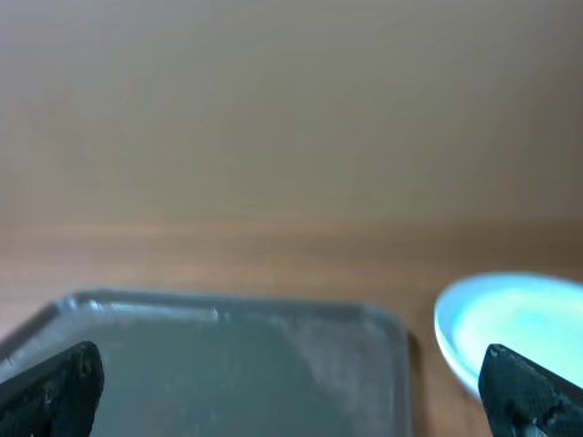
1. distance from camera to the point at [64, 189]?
70.0 centimeters
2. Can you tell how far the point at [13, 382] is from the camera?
7.0 centimeters
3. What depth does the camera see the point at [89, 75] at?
59.9 centimeters
